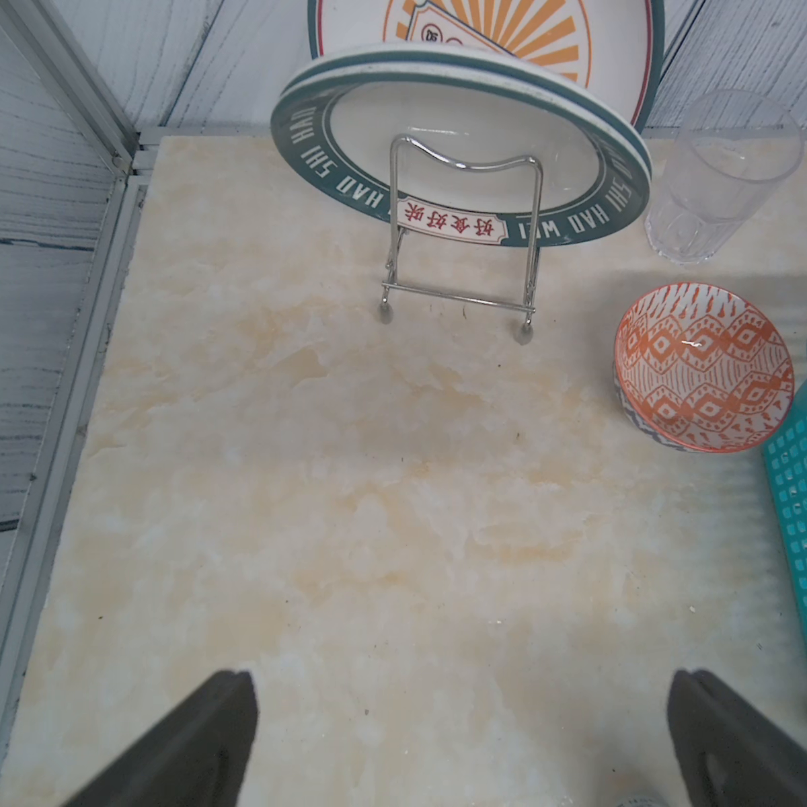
What's the left-right and up-down distance between where the gripper is pointing and the green-rimmed plate at (471, 124)? Give it in cm. Return JSON. Positive means right and down.
Answer: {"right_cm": 1.1, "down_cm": -11.2}
What's the approach distance from the fingertips to the green-rimmed plate at (471, 124)? Give it in cm. Return JSON.
Answer: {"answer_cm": 20.2}
how far is the orange-patterned bowl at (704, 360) in front of gripper along the direction its pointing
Give it in cm. Return JSON.
Answer: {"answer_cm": 25.8}
Which way, and how far, should the hand shift sideways to be centered on the orange-patterned bowl? Give it in cm. Return JSON. Count right as positive.
Answer: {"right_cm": 19.0}
